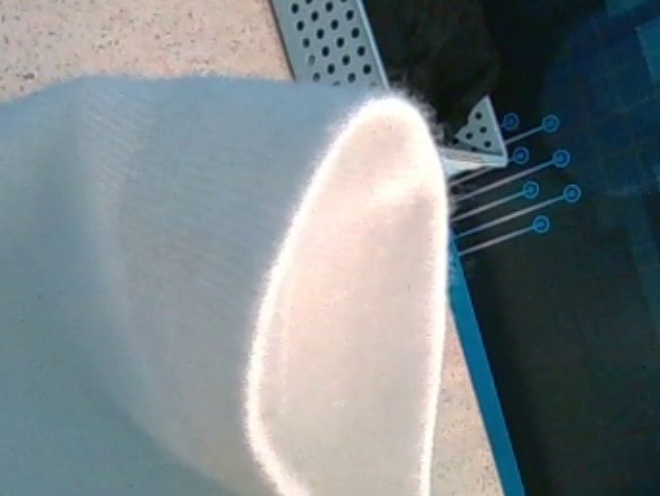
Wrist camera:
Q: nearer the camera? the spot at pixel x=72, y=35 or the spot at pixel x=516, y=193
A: the spot at pixel x=72, y=35
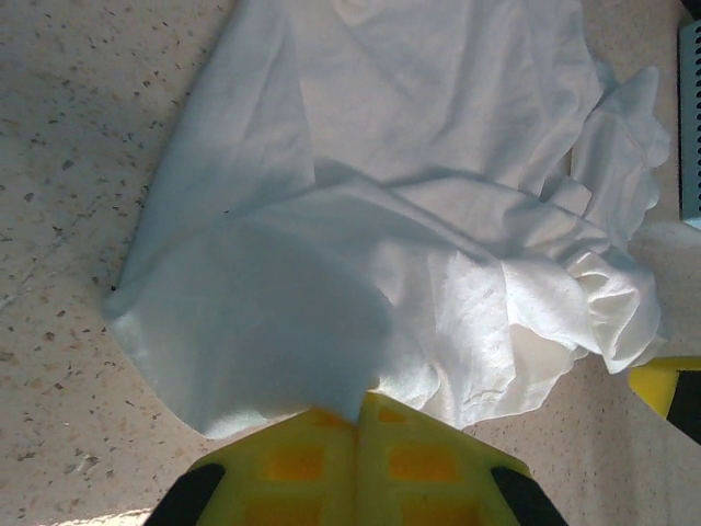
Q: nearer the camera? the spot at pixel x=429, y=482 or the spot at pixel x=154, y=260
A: the spot at pixel x=429, y=482
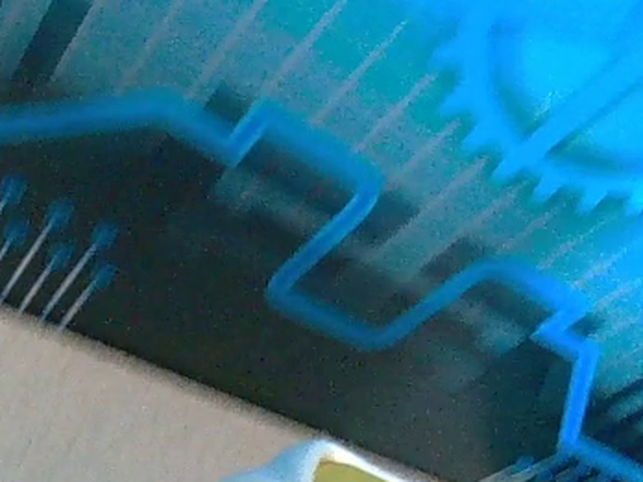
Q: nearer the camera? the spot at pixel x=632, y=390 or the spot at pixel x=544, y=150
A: the spot at pixel x=544, y=150
